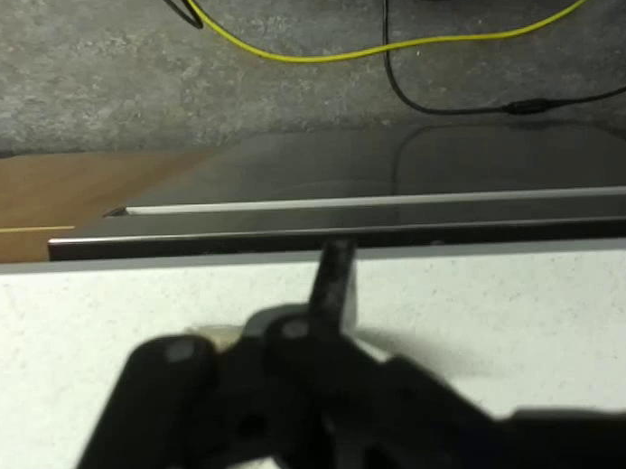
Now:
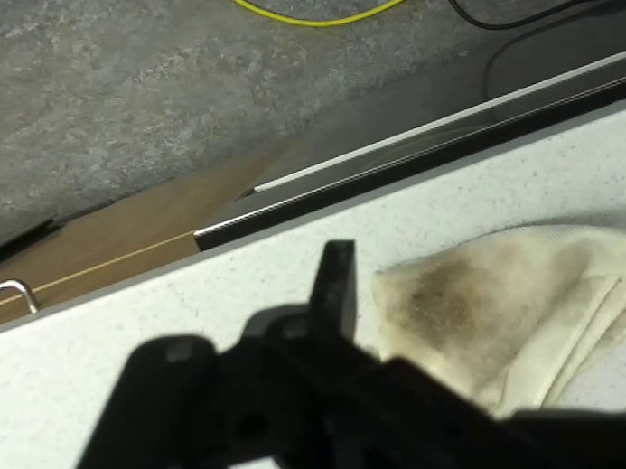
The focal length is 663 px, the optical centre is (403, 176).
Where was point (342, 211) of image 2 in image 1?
[174, 269]
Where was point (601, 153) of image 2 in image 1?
[398, 285]
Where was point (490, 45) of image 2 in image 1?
[412, 123]
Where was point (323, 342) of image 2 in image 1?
on the gripper
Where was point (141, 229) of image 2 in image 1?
[17, 203]
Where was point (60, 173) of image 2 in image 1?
out of view
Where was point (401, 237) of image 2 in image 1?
[217, 304]
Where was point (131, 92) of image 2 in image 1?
[64, 57]
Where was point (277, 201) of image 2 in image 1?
[130, 237]
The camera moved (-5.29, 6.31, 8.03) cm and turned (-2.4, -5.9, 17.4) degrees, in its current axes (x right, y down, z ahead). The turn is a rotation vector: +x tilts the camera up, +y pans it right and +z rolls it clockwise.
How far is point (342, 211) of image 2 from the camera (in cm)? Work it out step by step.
In image 1: (174, 269)
Lens distortion: small
Corrected for the turn = (174, 269) rotated by (2.4, 5.9, -17.4) degrees = (281, 291)
Parallax in y = 291 - 211 = 80 px
Pixels from centre = 291 - 176 = 115 px
Depth = (focal length * move down - pixels from centre * move ahead) / parallax = (663 * 6.31 - 115 * 8.03) / 80 = (4183.53 - 923.45) / 80 = 3260.08 / 80 = 40.8 cm
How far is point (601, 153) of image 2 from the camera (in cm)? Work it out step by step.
In image 1: (398, 285)
Lens distortion: small
Corrected for the turn = (398, 285) rotated by (2.4, 5.9, -17.4) degrees = (494, 244)
Parallax in x = 494 - 601 = -107 px
Pixels from centre = 494 - 403 = 91 px
Depth = (focal length * move right - pixels from centre * move ahead) / parallax = (663 * (-5.29) - 91 * 8.03) / (-107) = (-3507.27 - 730.73) / (-107) = -4238 / (-107) = 39.6 cm
